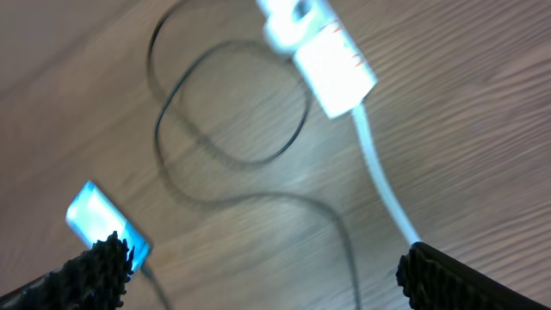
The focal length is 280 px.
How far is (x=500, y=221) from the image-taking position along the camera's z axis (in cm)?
33.5

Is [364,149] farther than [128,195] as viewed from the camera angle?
No

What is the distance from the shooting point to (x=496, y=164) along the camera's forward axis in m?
0.338

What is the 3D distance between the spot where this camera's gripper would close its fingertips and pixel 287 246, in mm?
309

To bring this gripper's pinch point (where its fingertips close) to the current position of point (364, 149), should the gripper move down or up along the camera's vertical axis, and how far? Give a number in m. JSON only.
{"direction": "up", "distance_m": 0.041}

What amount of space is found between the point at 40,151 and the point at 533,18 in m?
0.755

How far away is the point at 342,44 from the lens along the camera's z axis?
35.8cm

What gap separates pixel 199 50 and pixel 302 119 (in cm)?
19.3

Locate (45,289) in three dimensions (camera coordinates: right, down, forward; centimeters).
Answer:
(-5.1, 3.0, 6.2)

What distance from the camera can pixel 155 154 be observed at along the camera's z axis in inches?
17.17

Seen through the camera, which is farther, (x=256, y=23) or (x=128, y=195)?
(x=128, y=195)

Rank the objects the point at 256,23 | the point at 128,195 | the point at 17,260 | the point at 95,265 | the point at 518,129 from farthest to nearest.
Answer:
the point at 17,260 > the point at 128,195 > the point at 256,23 > the point at 518,129 > the point at 95,265

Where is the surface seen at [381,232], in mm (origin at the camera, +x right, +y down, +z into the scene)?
(142, 103, 363)

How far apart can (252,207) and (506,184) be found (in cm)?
32.1

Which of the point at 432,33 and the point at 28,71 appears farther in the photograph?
the point at 28,71

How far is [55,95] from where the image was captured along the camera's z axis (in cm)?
48.3

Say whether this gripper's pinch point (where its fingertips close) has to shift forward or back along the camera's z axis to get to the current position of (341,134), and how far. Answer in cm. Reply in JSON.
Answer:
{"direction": "forward", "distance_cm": 28.2}

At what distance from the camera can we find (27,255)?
484 millimetres

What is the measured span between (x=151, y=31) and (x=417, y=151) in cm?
43.7

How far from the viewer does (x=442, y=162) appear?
350 mm

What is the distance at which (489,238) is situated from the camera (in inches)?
13.26

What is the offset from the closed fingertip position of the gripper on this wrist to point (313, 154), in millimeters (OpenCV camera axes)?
(56, -34, 290)

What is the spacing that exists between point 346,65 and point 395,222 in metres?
0.212

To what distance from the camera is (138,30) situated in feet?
1.479

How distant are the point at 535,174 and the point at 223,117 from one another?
1.321 ft

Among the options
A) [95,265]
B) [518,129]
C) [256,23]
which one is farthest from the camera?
[256,23]

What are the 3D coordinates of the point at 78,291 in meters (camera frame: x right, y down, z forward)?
(-0.049, 0.034, 0.069)
